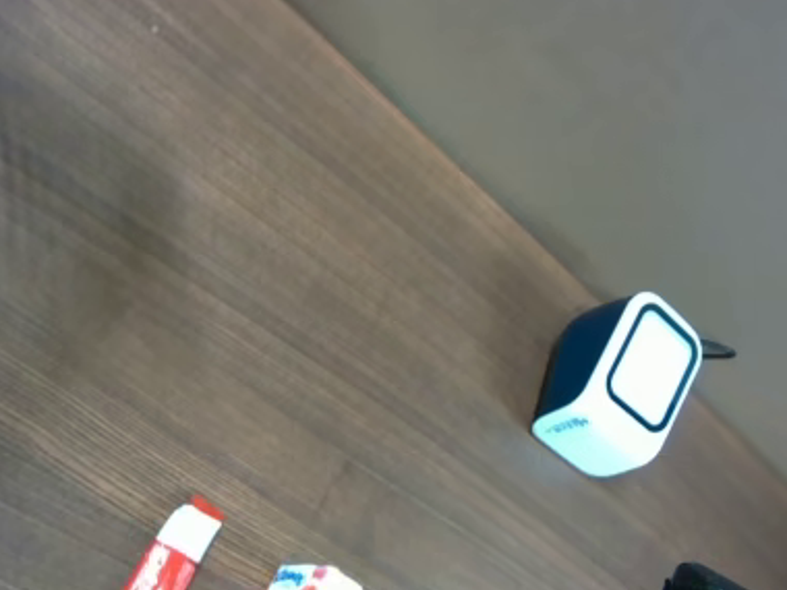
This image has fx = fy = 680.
The image puts the white barcode scanner at a depth of 49.1 cm.
The estimate for the length of the white barcode scanner is 14.3 cm.
The true width of the white barcode scanner is 10.1 cm.
